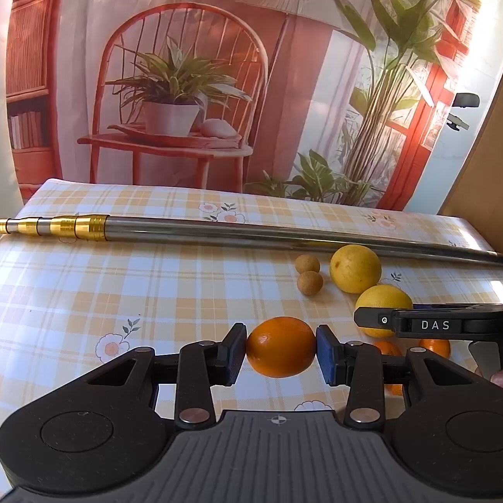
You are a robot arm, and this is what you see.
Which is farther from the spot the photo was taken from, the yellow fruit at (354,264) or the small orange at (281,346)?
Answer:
Looking at the yellow fruit at (354,264) and the small orange at (281,346), the one further back is the yellow fruit.
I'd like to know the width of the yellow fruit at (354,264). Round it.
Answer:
The yellow fruit at (354,264) measures 6 centimetres across.
